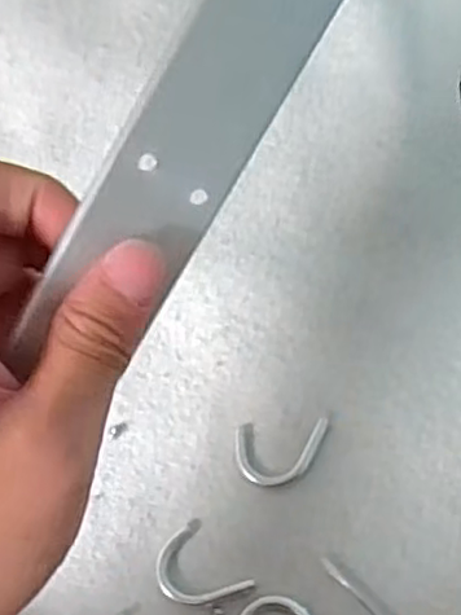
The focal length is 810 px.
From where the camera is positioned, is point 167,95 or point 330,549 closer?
point 167,95

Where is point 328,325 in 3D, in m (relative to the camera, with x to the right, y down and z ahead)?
(0.048, 0.010, 0.398)

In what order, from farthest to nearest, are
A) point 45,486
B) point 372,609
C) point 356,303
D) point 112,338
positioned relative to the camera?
point 356,303 > point 372,609 > point 112,338 > point 45,486

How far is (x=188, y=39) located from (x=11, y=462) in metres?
0.107

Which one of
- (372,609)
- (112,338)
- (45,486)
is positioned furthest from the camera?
(372,609)

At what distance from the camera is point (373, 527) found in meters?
0.359

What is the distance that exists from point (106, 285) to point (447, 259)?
250 mm

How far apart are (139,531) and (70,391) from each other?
8.00 inches

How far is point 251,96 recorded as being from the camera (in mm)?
215

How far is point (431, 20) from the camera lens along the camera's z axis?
1.495ft

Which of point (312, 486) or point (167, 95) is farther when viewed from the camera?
point (312, 486)

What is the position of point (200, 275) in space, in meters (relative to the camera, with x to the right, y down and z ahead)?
(-0.015, -0.015, 0.414)

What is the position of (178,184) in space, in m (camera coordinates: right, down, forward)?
(-0.013, -0.031, 0.214)

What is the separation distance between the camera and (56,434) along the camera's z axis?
179mm

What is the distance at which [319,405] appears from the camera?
385mm

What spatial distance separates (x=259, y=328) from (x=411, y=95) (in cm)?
15.1

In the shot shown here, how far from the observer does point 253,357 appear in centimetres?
39.7

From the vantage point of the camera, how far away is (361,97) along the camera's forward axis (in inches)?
17.63

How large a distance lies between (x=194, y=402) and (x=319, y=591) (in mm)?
108

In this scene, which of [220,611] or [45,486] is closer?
[45,486]

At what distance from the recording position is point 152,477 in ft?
1.249

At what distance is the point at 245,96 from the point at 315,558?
223mm

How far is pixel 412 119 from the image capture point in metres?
0.440
